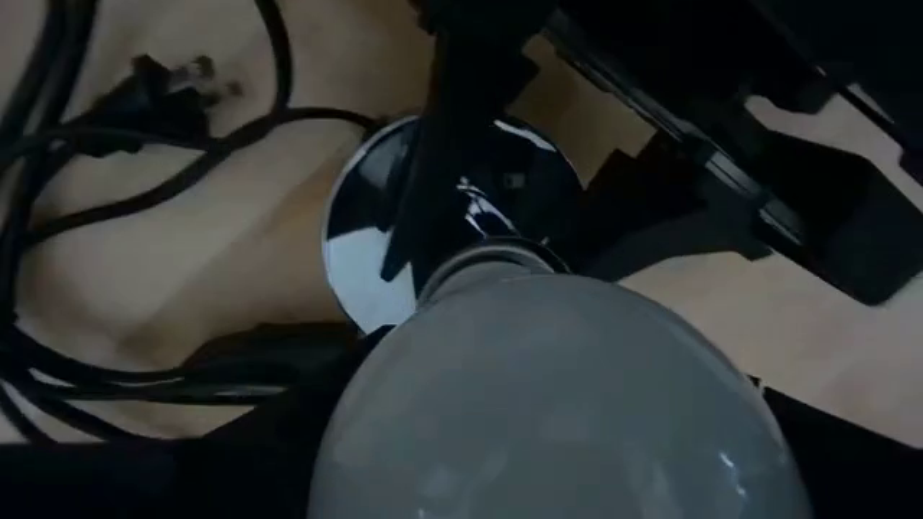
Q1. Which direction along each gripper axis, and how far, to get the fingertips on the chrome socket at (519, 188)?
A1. Right by 0.2 in, up by 1.0 in, forward by 2.1 in

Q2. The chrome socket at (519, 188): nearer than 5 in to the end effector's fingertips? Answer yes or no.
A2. Yes

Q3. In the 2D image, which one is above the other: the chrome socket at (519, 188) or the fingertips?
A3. The chrome socket at (519, 188)

